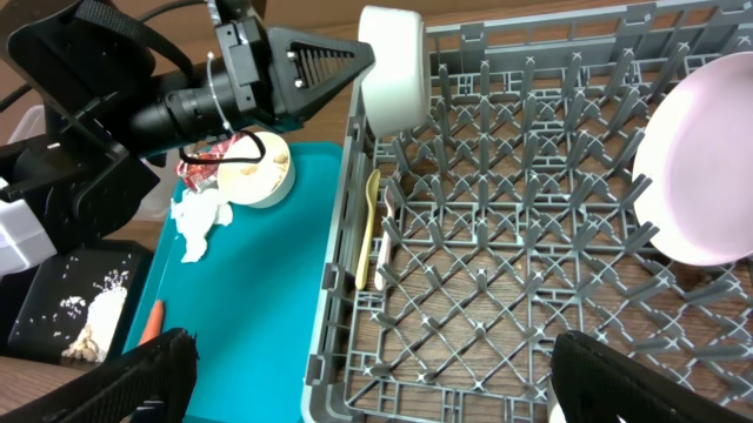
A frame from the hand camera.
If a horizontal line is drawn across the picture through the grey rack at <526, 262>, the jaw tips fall below it.
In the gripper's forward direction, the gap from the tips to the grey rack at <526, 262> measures 312 mm.
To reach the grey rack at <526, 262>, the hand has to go right.
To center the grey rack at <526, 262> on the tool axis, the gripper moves 179 mm to the right and 172 mm down.
